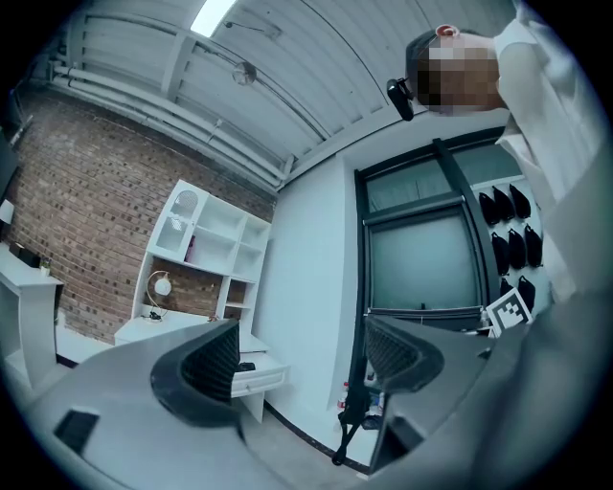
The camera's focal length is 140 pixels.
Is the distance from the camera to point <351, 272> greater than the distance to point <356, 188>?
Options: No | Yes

No

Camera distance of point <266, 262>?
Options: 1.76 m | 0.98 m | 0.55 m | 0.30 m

1.76 m

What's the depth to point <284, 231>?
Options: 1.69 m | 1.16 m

1.69 m

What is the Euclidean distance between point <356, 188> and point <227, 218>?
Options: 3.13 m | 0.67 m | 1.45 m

1.45 m

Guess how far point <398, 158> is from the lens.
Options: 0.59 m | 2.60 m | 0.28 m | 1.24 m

1.24 m

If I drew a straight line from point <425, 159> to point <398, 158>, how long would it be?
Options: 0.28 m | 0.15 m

0.28 m

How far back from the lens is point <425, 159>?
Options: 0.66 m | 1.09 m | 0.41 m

1.09 m

